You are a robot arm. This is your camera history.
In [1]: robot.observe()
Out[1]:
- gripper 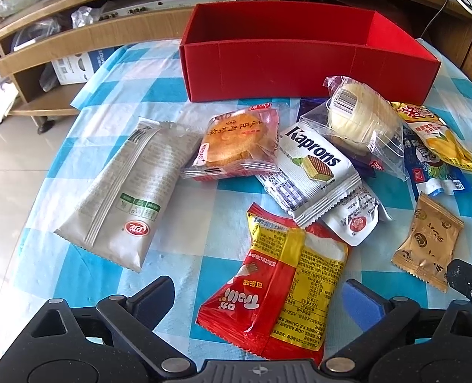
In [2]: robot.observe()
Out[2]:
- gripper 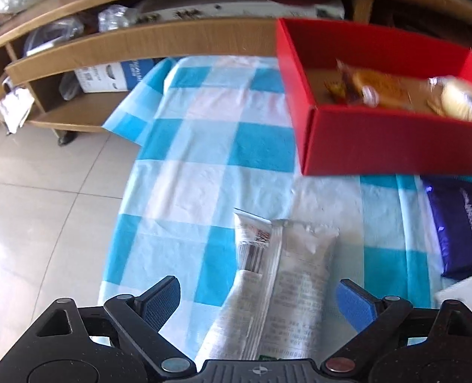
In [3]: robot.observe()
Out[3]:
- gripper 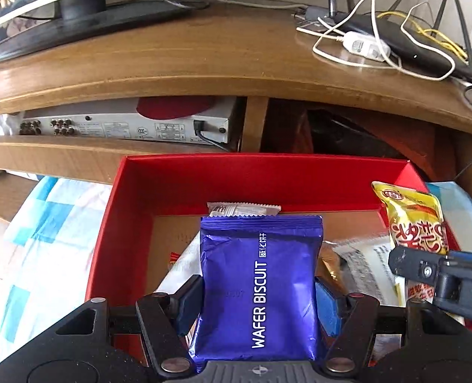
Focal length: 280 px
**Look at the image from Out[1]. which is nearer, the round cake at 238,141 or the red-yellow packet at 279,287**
Closer: the red-yellow packet

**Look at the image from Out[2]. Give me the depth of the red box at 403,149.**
The depth is 18.6 cm.

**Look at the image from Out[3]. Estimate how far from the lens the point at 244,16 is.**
39.2 cm or so.

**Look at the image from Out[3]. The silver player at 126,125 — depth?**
I'd estimate 29.9 cm.

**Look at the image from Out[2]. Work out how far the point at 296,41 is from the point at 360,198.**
Looks like 20.3 cm.

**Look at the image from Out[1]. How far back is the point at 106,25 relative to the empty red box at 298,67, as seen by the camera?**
About 15.1 cm further away.

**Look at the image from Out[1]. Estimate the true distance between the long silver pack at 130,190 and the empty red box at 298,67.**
Roughly 19.4 cm.

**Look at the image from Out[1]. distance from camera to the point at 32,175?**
The camera is 62.5 cm from the point at 32,175.

